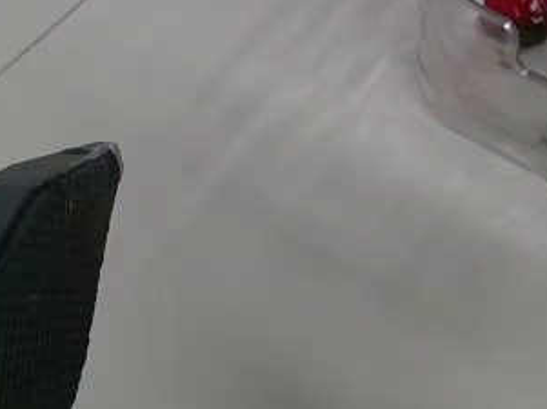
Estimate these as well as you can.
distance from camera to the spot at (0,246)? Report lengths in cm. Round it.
About 7cm from the camera.

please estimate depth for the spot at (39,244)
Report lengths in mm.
The depth is 75mm.

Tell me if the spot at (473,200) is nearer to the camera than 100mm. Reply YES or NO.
NO

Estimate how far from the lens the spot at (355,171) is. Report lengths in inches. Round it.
That's 11in.

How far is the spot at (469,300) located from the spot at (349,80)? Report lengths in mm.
The distance is about 101mm.

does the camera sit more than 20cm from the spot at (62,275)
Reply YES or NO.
NO

